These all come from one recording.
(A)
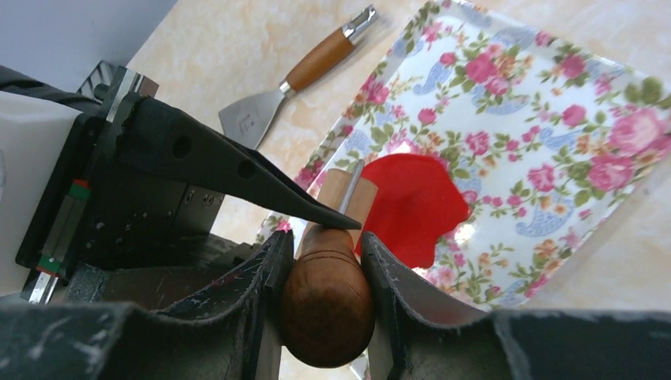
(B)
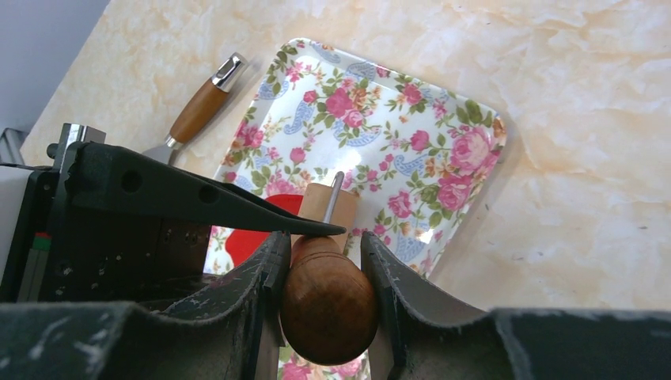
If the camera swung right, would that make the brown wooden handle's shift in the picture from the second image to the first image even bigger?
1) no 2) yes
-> 1
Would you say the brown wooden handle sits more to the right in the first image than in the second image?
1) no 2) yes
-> 2
